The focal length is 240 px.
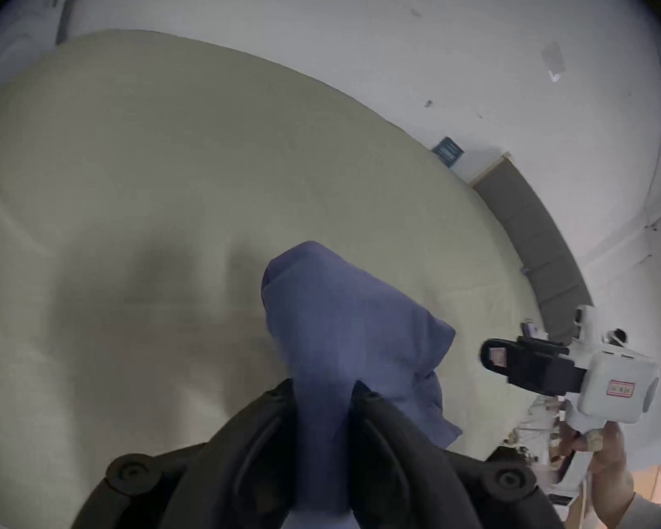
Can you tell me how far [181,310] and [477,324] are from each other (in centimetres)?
49.5

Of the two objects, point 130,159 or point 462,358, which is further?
point 462,358

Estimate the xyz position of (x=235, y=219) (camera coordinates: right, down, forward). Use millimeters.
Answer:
(-92, -45, 218)

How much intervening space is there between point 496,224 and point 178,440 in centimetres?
135.4

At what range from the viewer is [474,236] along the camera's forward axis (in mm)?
684

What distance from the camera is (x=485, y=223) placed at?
89.5 centimetres

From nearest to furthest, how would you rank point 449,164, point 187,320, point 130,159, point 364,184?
point 187,320 → point 130,159 → point 364,184 → point 449,164

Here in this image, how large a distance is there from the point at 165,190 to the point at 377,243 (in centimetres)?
26.8

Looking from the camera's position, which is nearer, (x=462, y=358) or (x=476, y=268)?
(x=462, y=358)

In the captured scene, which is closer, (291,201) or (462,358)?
(291,201)

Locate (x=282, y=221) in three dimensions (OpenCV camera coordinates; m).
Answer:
(-0.051, -0.046, 0.250)

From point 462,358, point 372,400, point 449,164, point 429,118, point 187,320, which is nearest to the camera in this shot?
point 372,400

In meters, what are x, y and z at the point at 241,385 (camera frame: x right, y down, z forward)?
(-0.065, 0.087, 0.149)

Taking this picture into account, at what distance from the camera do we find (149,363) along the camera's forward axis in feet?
0.394

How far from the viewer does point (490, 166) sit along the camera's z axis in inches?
45.58

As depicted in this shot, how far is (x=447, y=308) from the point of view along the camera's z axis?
14.40 inches

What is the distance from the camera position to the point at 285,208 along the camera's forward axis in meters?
0.263

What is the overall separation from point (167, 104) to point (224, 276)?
0.971ft

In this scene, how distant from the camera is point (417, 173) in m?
0.646

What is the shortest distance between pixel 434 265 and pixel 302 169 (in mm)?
280

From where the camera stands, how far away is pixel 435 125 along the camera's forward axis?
986 mm

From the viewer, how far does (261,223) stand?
9.21 inches

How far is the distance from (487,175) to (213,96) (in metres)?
1.433
